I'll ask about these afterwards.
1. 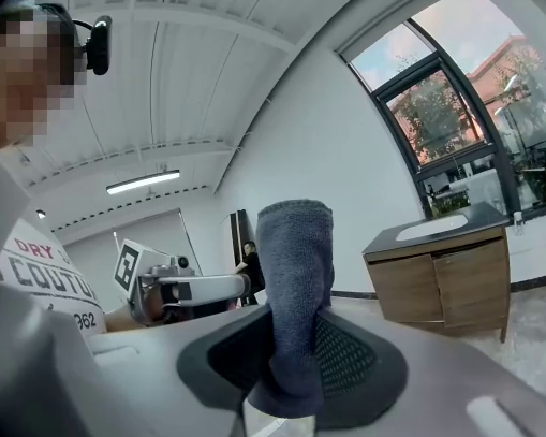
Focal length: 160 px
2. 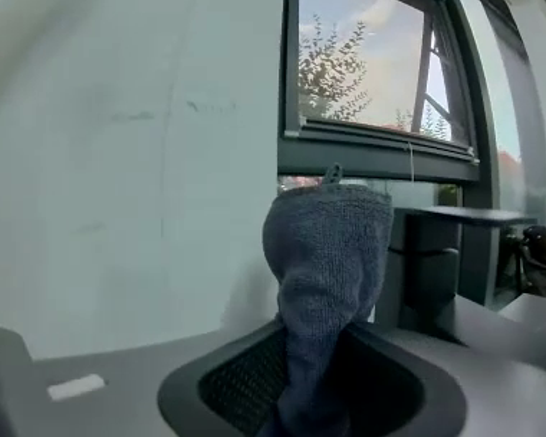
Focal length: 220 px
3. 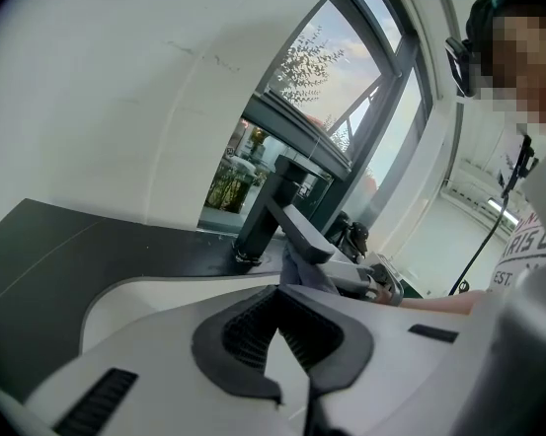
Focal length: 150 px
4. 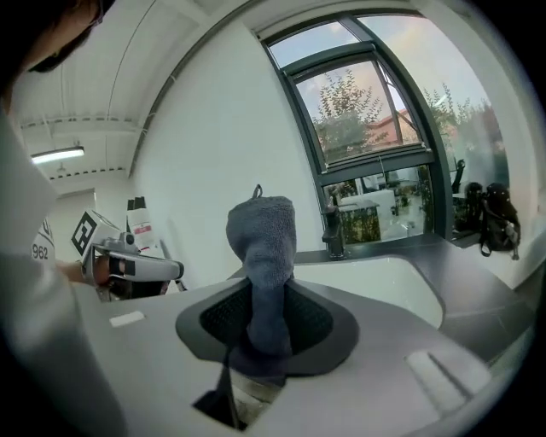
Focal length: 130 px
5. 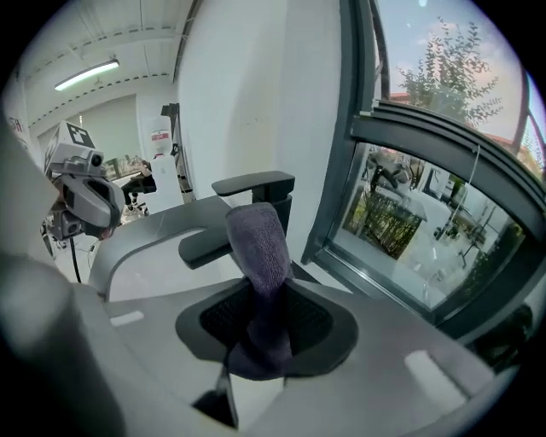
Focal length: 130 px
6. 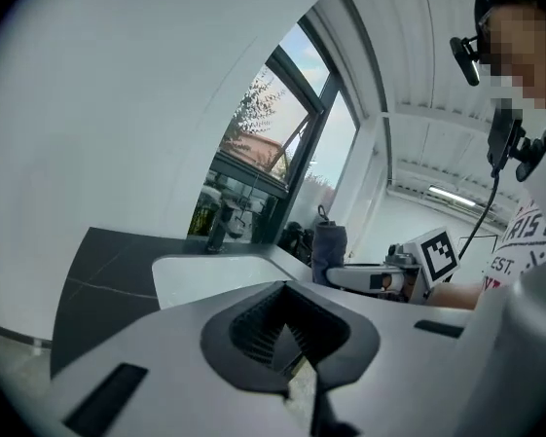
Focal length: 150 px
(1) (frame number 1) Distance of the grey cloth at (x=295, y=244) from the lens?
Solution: About 0.1 m
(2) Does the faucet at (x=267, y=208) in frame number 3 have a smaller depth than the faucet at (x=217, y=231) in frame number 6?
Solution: Yes
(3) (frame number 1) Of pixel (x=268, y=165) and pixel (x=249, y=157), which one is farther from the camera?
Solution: Pixel (x=249, y=157)
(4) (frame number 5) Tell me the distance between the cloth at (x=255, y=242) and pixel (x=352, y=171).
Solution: About 0.5 m
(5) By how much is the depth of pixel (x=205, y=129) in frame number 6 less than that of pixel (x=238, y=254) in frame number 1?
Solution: 2.7 m
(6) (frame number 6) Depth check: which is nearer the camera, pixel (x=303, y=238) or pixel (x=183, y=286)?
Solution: Pixel (x=183, y=286)
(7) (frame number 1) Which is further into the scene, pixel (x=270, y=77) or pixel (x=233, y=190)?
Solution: Pixel (x=233, y=190)
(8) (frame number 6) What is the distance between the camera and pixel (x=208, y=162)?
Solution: About 0.5 m
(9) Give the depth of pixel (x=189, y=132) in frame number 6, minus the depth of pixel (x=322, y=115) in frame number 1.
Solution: -1.1 m
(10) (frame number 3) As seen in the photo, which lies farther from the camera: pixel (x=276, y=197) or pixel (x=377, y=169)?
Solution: Pixel (x=377, y=169)
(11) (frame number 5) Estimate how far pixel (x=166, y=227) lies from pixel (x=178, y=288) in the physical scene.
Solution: About 0.2 m
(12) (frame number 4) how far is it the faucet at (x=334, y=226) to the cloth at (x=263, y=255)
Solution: About 0.4 m
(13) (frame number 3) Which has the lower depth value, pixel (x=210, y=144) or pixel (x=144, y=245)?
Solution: Pixel (x=144, y=245)
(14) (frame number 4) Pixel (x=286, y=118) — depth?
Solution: About 0.5 m
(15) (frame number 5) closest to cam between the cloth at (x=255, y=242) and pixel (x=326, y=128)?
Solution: The cloth at (x=255, y=242)
